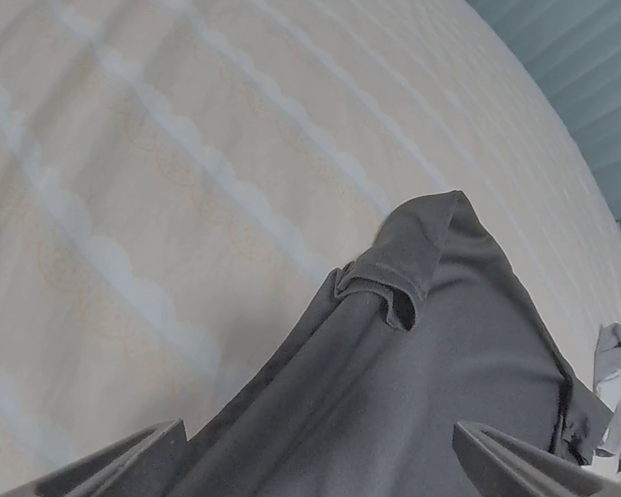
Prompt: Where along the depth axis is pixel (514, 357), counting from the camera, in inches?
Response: 8.5 in.

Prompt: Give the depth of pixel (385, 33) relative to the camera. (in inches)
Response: 12.1 in.

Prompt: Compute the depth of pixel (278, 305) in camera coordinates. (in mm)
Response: 147 mm.

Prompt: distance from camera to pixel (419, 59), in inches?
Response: 12.7 in.

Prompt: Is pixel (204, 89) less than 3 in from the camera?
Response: No.

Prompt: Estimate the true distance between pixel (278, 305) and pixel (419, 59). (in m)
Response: 0.354 m.

